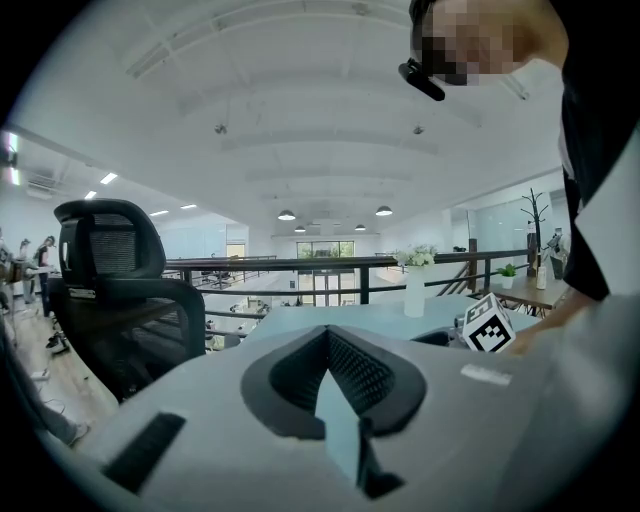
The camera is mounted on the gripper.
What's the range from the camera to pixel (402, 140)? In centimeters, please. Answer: 281.5 cm
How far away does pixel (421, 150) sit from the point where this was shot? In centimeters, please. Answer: 301.5 cm
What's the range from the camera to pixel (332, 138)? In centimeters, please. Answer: 295.3 cm
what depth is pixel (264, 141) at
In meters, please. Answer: 2.874 m
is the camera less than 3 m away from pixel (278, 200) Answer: no
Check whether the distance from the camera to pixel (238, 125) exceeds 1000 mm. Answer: yes
